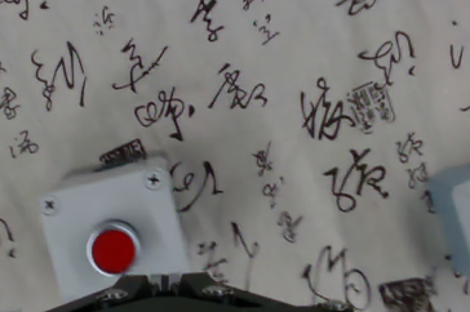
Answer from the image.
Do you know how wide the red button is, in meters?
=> 0.023 m
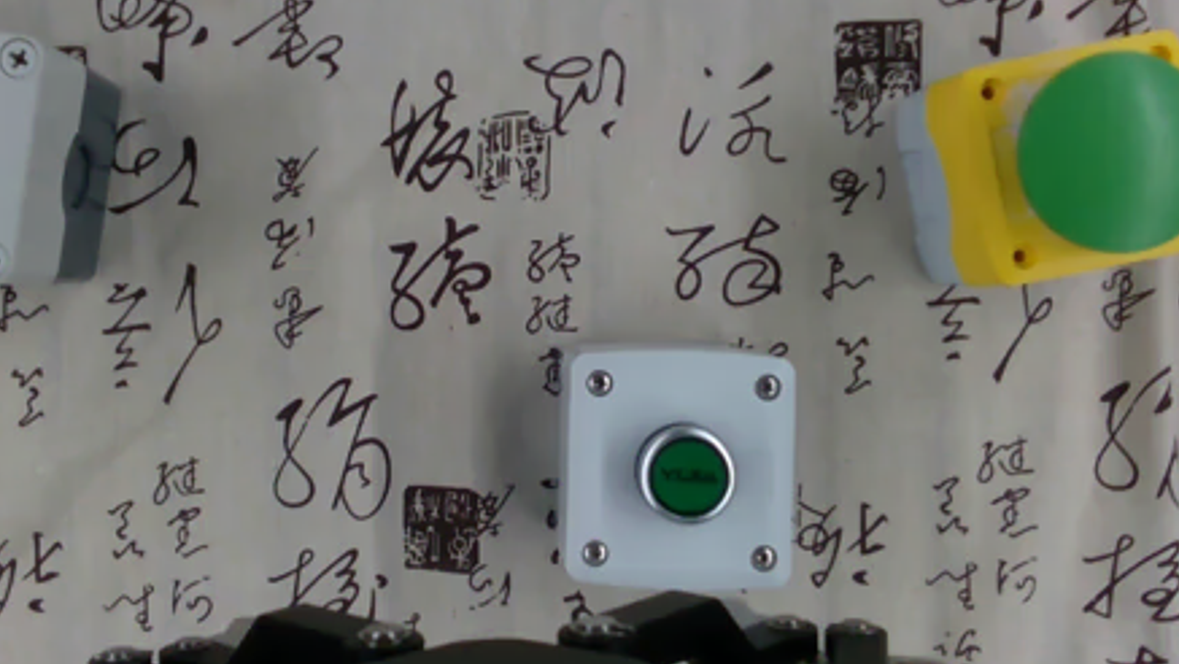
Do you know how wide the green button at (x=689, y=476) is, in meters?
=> 0.024 m
